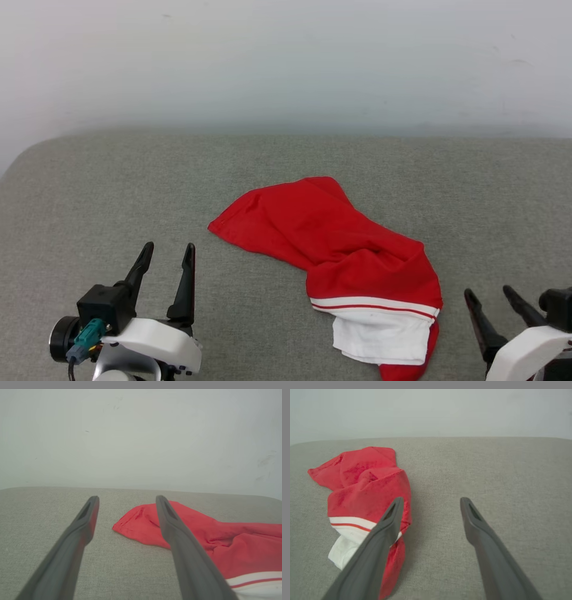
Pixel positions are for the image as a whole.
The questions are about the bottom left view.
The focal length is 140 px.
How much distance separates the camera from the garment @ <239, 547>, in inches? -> Roughly 9.5 in
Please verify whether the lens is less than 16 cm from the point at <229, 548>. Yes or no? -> No
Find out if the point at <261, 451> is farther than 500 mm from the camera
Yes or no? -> Yes
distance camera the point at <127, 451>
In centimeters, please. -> Roughly 59.1 cm
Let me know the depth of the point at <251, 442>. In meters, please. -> Roughly 0.657 m
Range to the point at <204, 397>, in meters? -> Roughly 0.538 m
